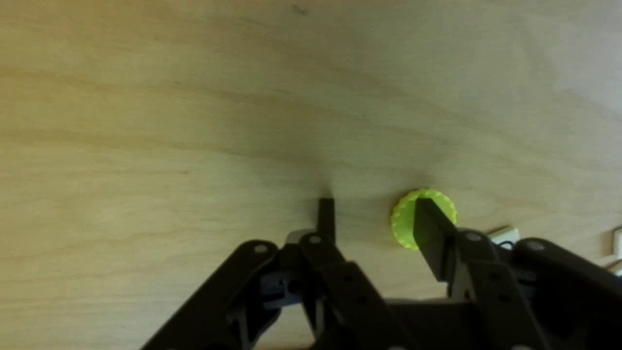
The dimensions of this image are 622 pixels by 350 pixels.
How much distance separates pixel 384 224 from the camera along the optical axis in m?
0.17

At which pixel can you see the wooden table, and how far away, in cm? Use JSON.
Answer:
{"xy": [146, 218], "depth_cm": 15.3}

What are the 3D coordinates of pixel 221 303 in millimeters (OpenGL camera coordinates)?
(-24, -33, -93)

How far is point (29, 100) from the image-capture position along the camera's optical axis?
129 millimetres

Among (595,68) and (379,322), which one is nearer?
(379,322)

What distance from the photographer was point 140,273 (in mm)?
162

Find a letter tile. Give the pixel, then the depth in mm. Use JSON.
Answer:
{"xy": [505, 236], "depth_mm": 181}

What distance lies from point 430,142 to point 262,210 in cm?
8.1

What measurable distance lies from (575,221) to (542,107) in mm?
72

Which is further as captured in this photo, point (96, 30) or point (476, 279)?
point (96, 30)

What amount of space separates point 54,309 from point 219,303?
0.12m

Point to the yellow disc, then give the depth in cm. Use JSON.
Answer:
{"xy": [404, 221], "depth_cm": 16.7}

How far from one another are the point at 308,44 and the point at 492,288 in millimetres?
102

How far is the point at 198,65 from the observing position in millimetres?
133

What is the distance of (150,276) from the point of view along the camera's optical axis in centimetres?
16.4

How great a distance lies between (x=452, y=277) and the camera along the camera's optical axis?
0.13 meters

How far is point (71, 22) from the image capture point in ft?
0.40

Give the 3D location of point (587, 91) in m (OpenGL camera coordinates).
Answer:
(0.123, 0.038, -0.160)

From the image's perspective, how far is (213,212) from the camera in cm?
15.6

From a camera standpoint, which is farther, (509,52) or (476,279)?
(509,52)
